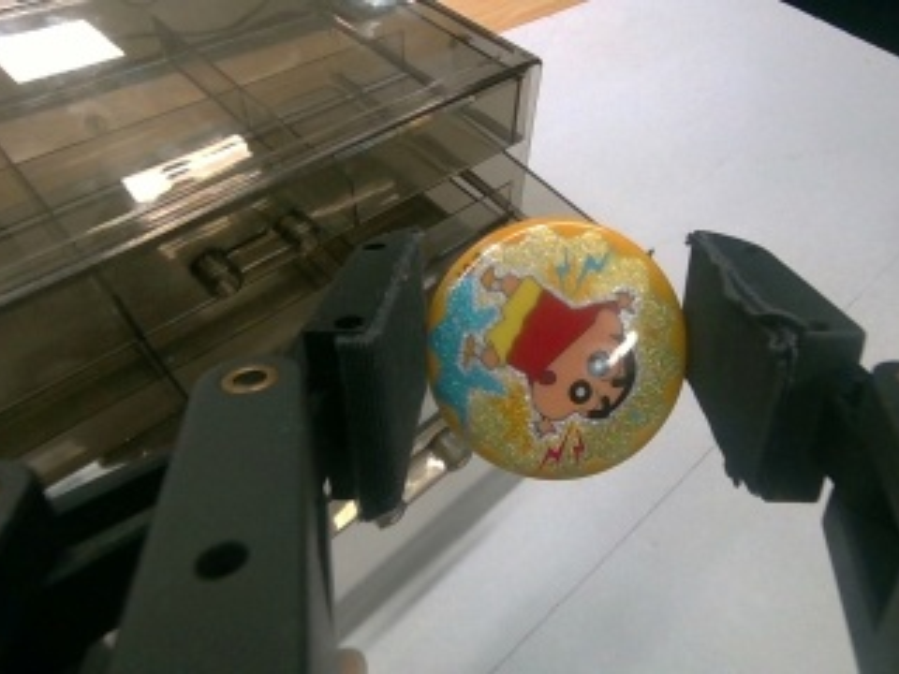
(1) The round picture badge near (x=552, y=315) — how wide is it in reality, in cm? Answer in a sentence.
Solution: The round picture badge near (x=552, y=315) has a width of 4.1 cm.
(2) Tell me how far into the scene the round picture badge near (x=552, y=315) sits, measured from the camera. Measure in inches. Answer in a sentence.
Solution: Relative to the camera, the round picture badge near (x=552, y=315) sits at a depth of 3.7 in.
